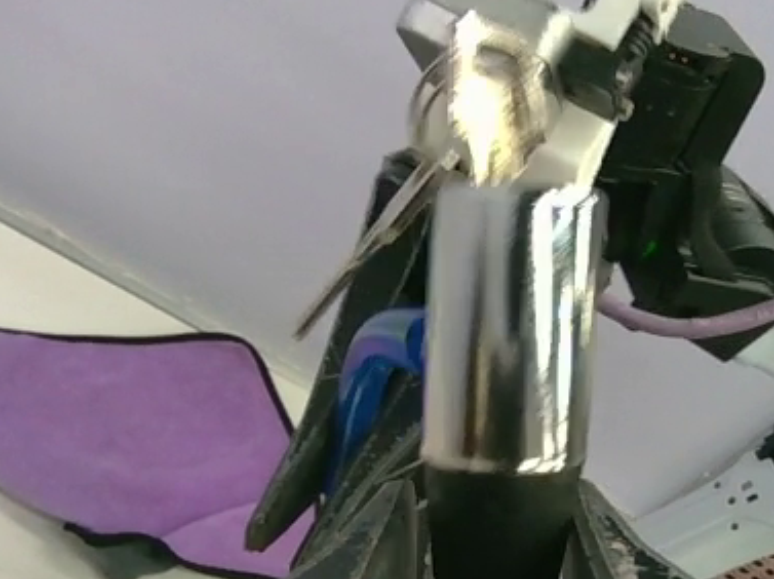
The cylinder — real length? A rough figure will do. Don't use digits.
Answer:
forty millimetres
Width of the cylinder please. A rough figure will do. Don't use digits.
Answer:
twenty-four millimetres
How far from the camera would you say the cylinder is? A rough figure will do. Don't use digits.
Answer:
one hundred ten millimetres
